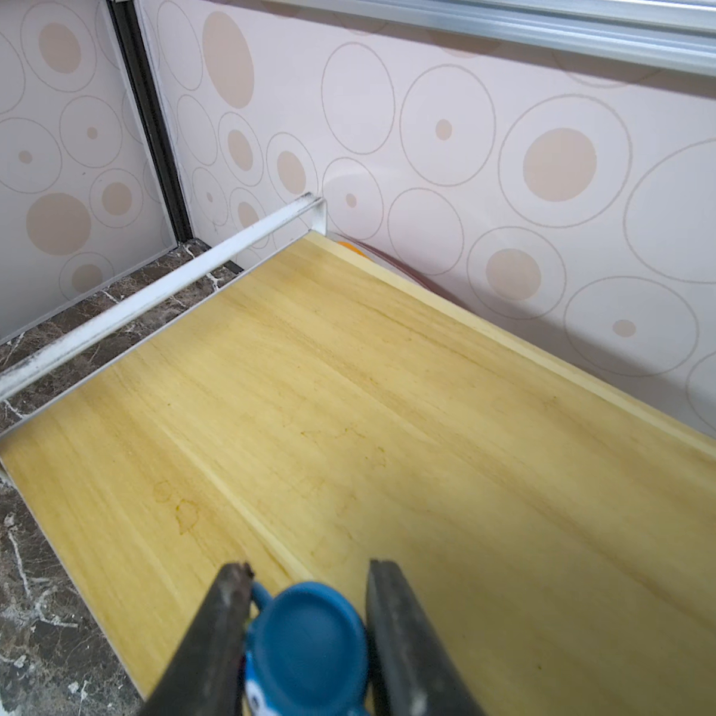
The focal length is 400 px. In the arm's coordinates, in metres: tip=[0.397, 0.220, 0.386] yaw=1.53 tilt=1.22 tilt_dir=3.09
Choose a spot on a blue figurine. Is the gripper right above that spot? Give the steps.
Blue figurine: at (308, 645)
Where the gripper would land: (311, 623)
Error right in the image ≈ -0.001 m
Error up in the image ≈ -0.013 m
Image right, in the arm's axes = (cos(yaw), sin(yaw)) = (cos(1.53), sin(1.53)) = (0.041, 0.999)
Image up, in the arm's axes = (-sin(yaw), cos(yaw)) = (-0.999, 0.041)
Move = error right · image right + error up · image up = -0.001 · (0.041, 0.999) + (-0.013) · (-0.999, 0.041) = (0.013, -0.002) m
New position = tip + move = (0.397, 0.220) + (0.013, -0.002) = (0.410, 0.218) m
Length of the move = √(0.013² + (-0.002)²) = 0.013 m
Lined up (within 0.02 m)? 0.013 < 0.02, so yes
